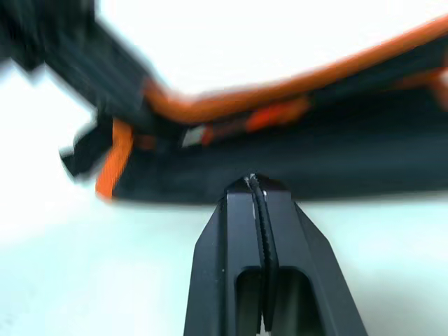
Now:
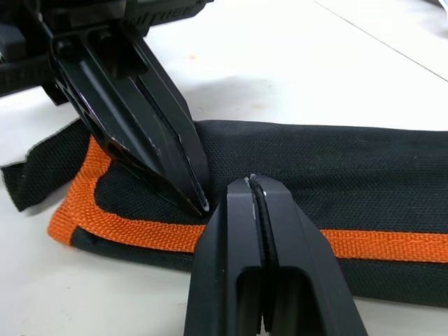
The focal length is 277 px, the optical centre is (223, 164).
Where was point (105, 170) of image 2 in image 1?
[129, 155]
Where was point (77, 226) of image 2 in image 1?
[113, 195]
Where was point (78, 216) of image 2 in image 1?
[113, 188]
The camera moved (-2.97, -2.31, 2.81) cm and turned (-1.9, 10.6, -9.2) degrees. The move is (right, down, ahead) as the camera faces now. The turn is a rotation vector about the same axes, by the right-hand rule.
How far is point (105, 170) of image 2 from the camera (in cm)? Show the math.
Match in image 1: (129, 155)
Lens distortion: small
Without the rotation = (129, 155) rotated by (1.9, -10.6, 9.2) degrees = (71, 124)
Shift in y = 124 − 170 = -46 px
Pixels from centre = 124 − 164 = -40 px
Depth = (focal length × move down − pixels from centre × move ahead) / shift = (277 × (-2.31) − (-40) × 2.81) / (-46) = (-639.87 − (-112.4)) / (-46) = -527.47 / (-46) = 11.5 cm
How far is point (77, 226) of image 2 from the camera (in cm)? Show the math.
Match in image 1: (113, 195)
Lens distortion: small
Without the rotation = (113, 195) rotated by (1.9, -10.6, 9.2) degrees = (45, 164)
Shift in y = 164 − 226 = -62 px
Pixels from centre = 164 − 164 = 0 px
Depth = (focal length × move down − pixels from centre × move ahead) / shift = (277 × (-2.31) − 0 × 2.81) / (-62) = (-639.87 − 0) / (-62) = -639.87 / (-62) = 10.3 cm
